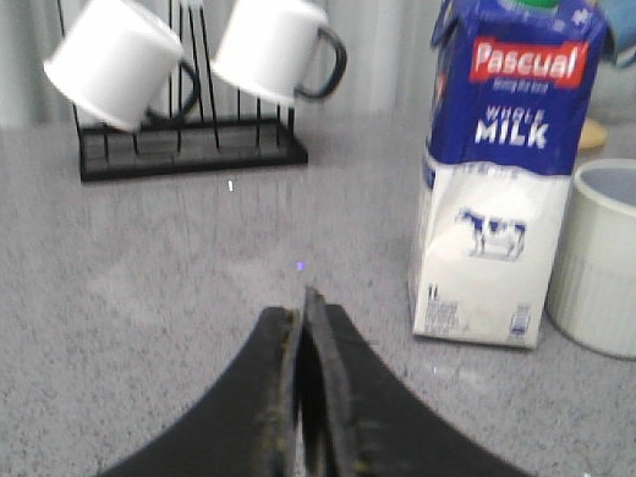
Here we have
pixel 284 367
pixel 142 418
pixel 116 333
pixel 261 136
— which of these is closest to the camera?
pixel 284 367

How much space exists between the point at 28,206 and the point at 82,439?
0.943 feet

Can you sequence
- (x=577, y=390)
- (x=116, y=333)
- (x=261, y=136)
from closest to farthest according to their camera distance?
(x=577, y=390)
(x=116, y=333)
(x=261, y=136)

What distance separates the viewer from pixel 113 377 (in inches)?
13.38

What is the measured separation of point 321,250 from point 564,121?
0.715 ft

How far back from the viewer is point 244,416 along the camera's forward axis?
0.252 feet

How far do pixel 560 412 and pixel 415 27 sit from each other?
581 millimetres

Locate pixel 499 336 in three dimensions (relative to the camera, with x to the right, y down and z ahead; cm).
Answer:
(10.9, 5.9, 37.1)

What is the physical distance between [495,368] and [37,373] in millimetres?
263

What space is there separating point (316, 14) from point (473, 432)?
1.231 feet

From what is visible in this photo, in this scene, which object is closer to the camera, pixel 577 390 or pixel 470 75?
pixel 470 75

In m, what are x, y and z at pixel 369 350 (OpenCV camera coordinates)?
(0.008, 0.018, 0.099)

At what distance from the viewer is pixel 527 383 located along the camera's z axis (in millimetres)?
352

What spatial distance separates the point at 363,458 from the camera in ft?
0.223

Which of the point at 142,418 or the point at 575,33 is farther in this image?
the point at 142,418

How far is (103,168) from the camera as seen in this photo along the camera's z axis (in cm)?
58.1

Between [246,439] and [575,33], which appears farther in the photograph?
[575,33]

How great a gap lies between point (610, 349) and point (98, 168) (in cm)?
46.5

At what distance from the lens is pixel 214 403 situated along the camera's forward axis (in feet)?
0.264

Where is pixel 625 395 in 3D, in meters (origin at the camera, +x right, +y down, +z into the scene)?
(0.171, 0.087, 0.346)

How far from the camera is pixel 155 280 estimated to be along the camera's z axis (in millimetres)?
426

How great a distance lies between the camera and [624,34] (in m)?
0.674

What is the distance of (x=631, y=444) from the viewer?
1.038 feet
